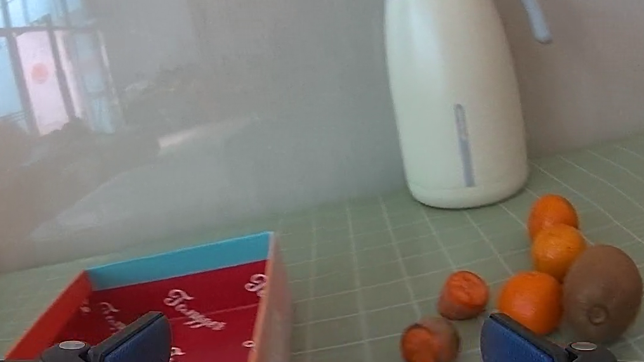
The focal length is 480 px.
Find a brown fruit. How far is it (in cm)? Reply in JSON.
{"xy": [431, 341], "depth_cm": 23.4}
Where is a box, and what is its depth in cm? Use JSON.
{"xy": [224, 295], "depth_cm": 35.6}
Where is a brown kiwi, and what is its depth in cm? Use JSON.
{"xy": [604, 290], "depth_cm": 20.8}
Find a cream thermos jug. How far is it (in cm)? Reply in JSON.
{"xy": [453, 84], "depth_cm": 40.6}
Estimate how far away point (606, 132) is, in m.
0.534
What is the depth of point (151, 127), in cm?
55.3
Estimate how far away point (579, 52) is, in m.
0.508
